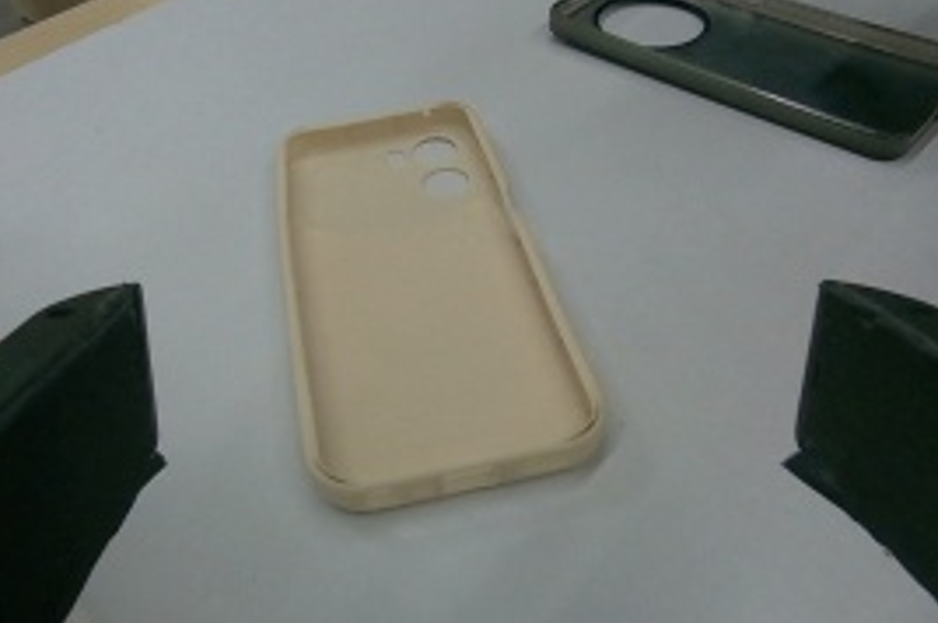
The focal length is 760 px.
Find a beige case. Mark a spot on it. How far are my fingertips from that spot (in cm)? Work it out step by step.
Where the fingertips would meet: pixel (480, 313), depth ≈ 11.4 cm
Beige case: pixel (435, 302), depth ≈ 24.8 cm
Ahead = object depth - fingertip depth = 24.8 - 11.4 = 13.4 cm
Right of the fingertips ≈ -0.3 cm
Down from the fingertips ≈ 0.5 cm
Straight-line distance = √(ahead² + right² + down²) = √(13.4² + (-0.3)² + 0.5²) = 13.4 cm
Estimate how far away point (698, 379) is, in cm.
21.8
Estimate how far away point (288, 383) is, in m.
0.230
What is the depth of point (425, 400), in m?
0.220
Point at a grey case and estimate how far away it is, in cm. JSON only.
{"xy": [768, 54], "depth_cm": 33.5}
